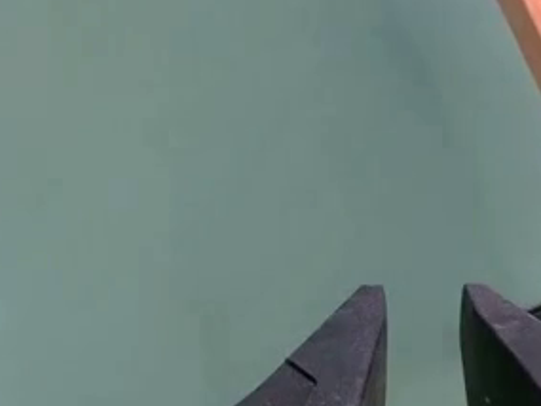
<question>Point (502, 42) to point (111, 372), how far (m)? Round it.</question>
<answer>~0.25 m</answer>
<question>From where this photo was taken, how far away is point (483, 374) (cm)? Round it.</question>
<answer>It's 9 cm away.</answer>
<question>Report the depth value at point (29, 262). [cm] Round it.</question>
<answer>30 cm from the camera.</answer>
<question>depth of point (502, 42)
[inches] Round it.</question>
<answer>Around 13 in.</answer>
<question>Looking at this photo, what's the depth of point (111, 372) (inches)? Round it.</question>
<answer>Depth: 11 in.</answer>
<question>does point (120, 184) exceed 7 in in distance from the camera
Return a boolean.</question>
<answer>True</answer>
